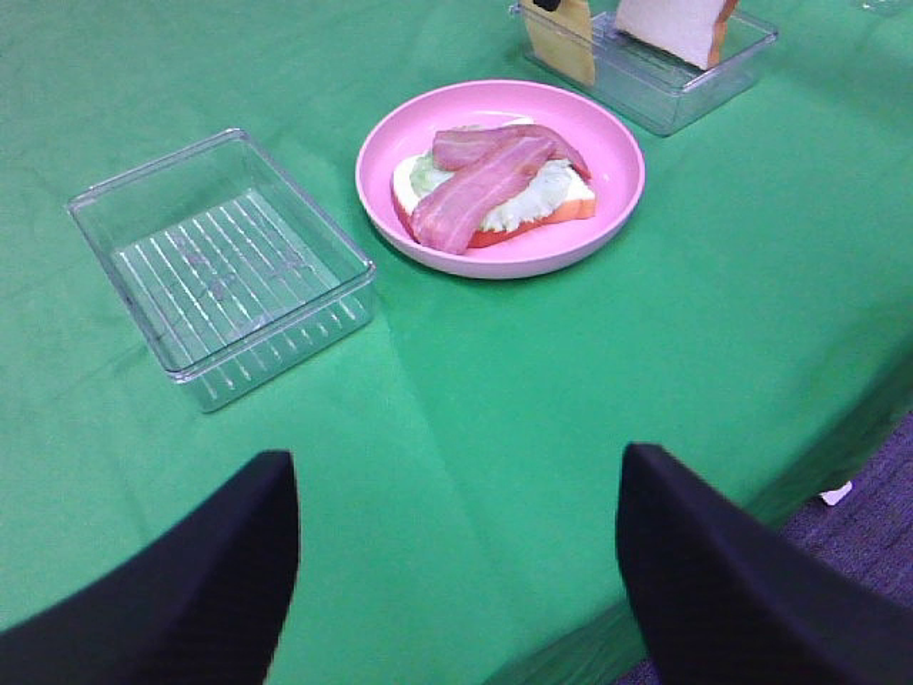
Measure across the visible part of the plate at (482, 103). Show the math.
True size ≈ 20.8 cm
Opposite edges: (355, 179), (644, 179)
Size in the image = 644 - 355 = 289 px
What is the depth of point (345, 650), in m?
0.333
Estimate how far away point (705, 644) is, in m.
0.087
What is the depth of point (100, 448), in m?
0.409
